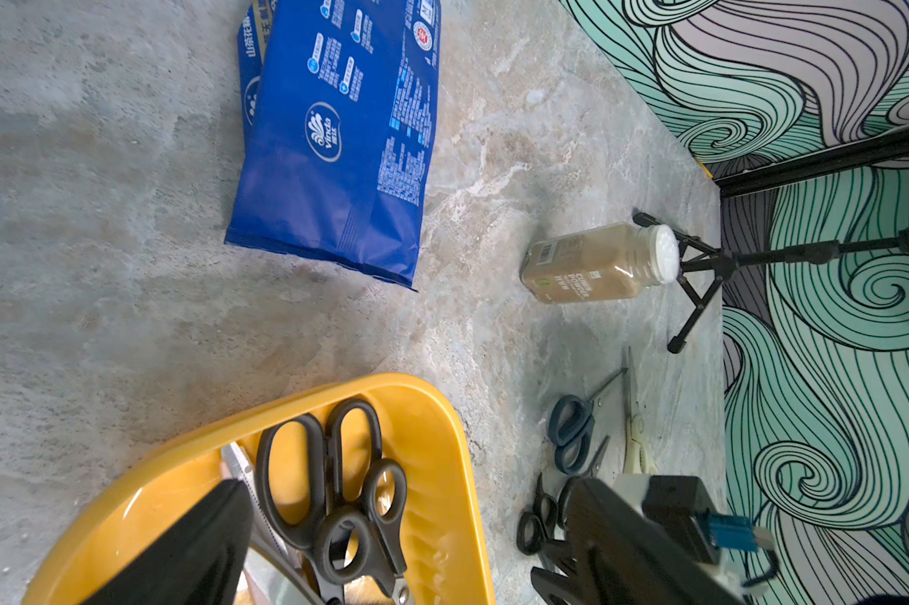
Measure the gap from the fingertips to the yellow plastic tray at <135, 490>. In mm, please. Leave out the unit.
83
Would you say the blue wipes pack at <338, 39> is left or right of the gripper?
left
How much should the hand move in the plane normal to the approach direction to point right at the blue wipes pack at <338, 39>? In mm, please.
left: 37; up: 118
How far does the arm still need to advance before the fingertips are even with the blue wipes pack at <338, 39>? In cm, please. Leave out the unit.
15.9
